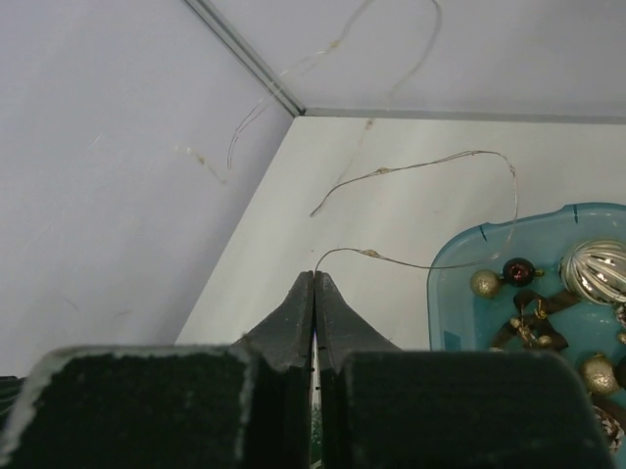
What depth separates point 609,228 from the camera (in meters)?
0.403

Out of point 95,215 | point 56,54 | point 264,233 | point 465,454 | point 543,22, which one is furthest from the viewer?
point 264,233

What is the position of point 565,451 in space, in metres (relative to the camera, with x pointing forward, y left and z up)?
(0.029, -0.019, -0.017)

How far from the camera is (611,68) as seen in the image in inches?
18.17

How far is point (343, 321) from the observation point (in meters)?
0.093

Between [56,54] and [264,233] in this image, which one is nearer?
[56,54]

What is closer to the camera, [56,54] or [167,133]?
[56,54]

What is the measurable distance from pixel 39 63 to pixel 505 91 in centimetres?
73.5

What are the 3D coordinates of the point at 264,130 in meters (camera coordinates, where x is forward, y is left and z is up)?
(0.938, 0.117, 0.254)

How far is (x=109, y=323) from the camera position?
2.596 feet

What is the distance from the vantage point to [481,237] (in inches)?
18.65

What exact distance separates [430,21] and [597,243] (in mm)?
362

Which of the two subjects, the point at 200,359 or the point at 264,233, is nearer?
the point at 200,359

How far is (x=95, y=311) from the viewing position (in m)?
0.767

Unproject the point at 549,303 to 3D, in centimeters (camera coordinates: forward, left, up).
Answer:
(45.6, -28.6, -8.3)

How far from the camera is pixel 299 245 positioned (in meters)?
0.760

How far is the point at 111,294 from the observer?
780mm

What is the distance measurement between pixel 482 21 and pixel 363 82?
0.913ft

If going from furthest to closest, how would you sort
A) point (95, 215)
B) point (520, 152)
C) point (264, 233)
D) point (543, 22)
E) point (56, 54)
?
point (264, 233) → point (95, 215) → point (56, 54) → point (520, 152) → point (543, 22)

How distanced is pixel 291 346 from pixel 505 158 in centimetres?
60.8

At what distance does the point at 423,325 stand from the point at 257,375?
1.801 ft

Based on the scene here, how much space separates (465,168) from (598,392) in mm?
360

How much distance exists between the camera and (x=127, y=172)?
0.746 m
